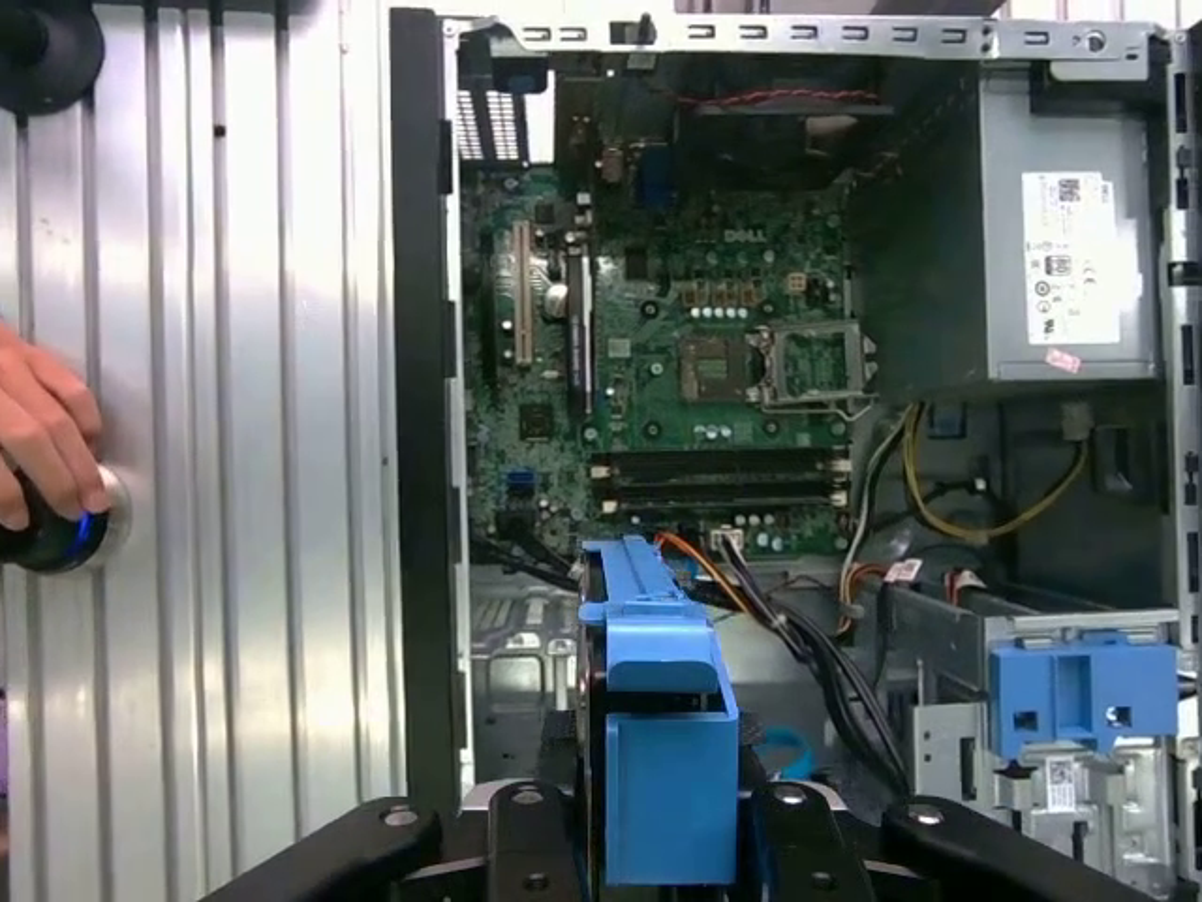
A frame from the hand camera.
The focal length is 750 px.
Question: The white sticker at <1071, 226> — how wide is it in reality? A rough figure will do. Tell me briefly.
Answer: Somewhere near 4cm.

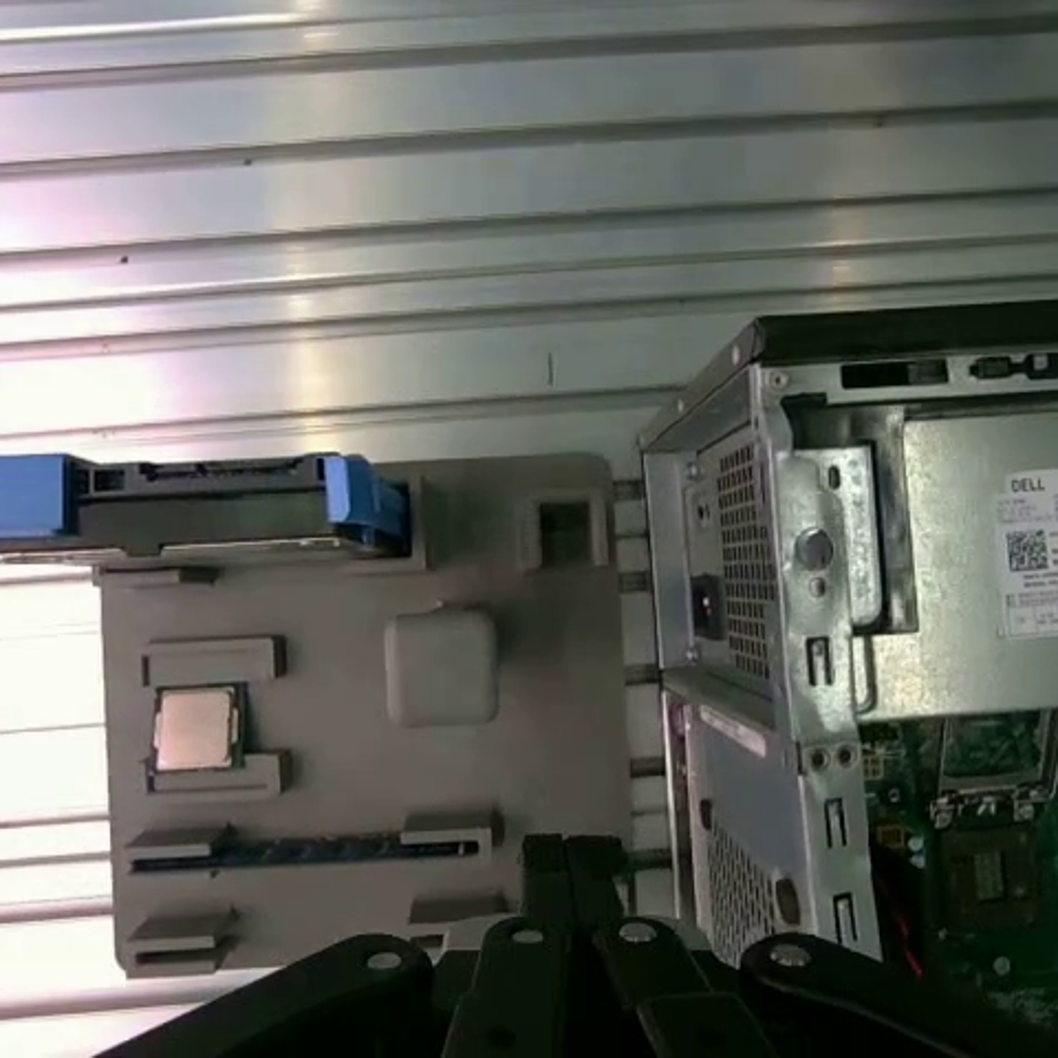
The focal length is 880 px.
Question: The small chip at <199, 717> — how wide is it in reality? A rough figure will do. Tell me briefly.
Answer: Somewhere near 3cm.

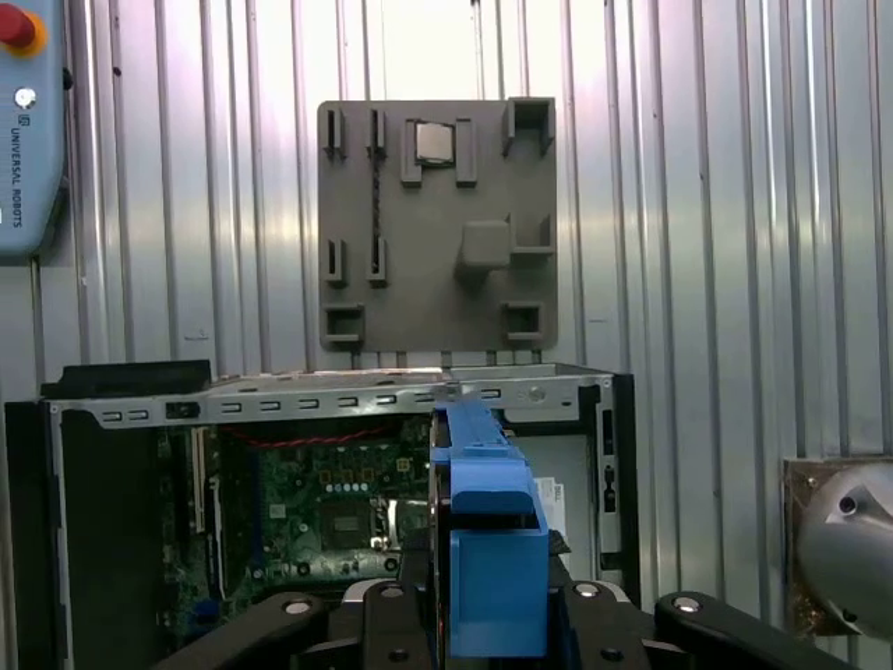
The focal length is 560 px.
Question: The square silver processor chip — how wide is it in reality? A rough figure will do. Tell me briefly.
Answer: Somewhere near 3cm.

